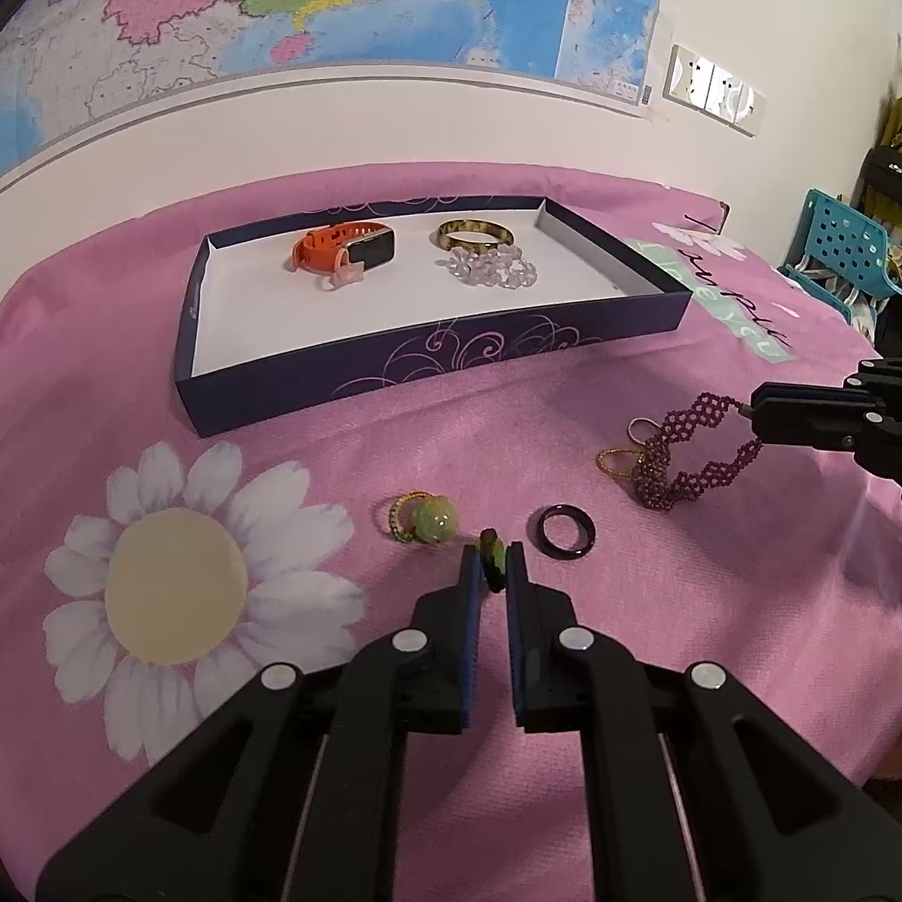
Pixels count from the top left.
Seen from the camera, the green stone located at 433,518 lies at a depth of 14.0 cm.
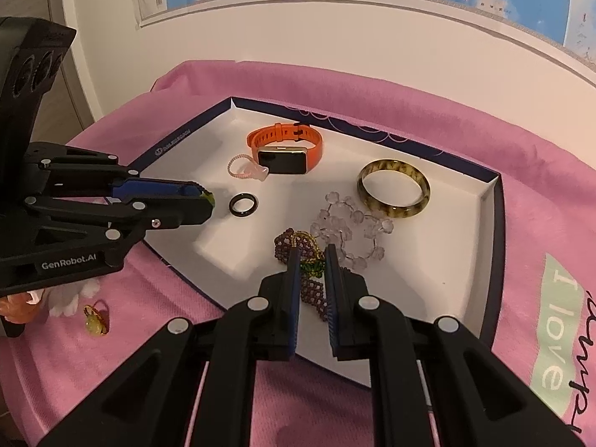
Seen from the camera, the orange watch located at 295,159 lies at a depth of 21.2 cm.
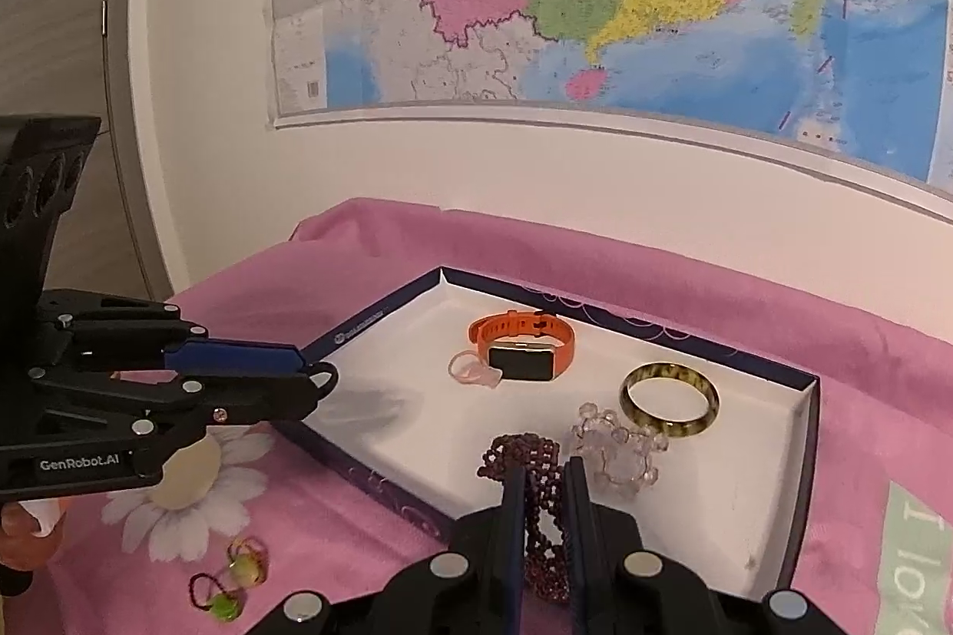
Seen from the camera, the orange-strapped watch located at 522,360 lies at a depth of 29.5 cm.
